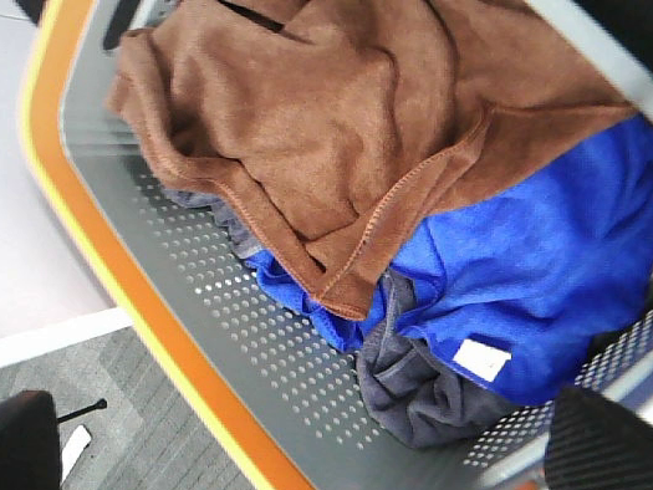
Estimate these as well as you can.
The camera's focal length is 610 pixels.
range to the perforated grey basket at pixel [245, 337] from gripper tips	30.1 cm.
the blue cloth at pixel [530, 261] distance along gripper axis	23.4 cm.
sideways move to the dark grey cloth at pixel [418, 387]	Right 8.2 cm.
lateral move to align with the blue cloth at pixel [530, 261]	Right 13.6 cm.
the brown towel at pixel [319, 112] fingertip range	32.0 cm.
